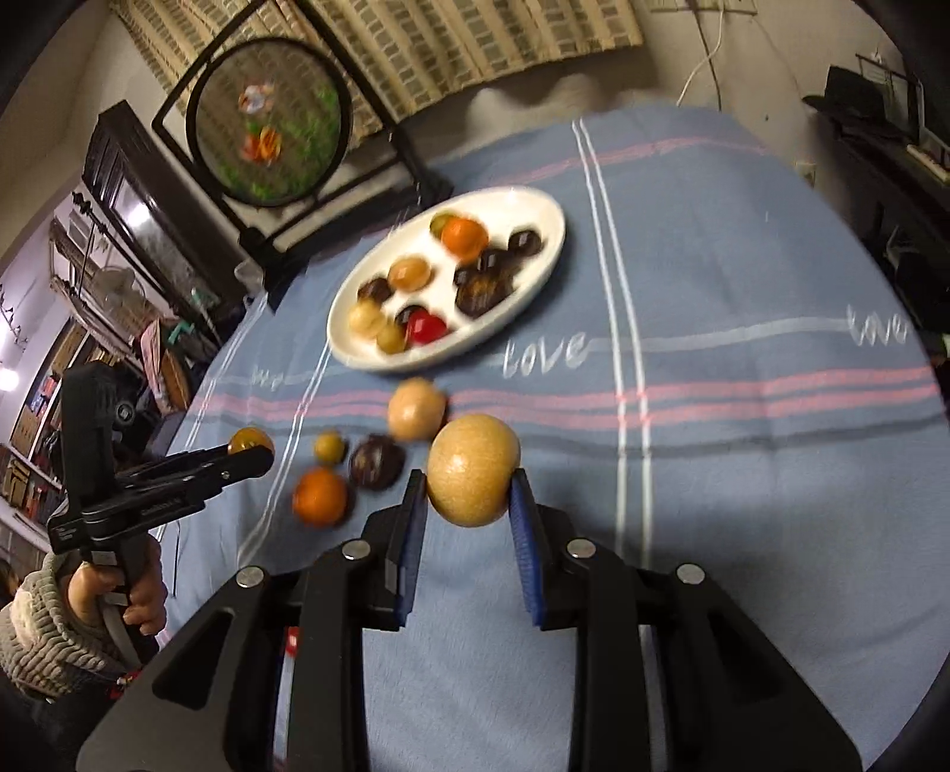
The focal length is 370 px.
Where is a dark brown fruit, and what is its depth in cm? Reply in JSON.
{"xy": [377, 462], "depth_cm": 24.0}
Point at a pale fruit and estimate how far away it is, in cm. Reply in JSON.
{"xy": [476, 454], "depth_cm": 12.0}
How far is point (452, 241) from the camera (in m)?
0.33
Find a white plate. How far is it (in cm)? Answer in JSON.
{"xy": [506, 210], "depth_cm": 36.4}
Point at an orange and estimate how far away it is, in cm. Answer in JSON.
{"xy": [321, 492], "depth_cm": 23.2}
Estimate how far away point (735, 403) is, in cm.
15.7
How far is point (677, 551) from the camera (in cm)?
13.6
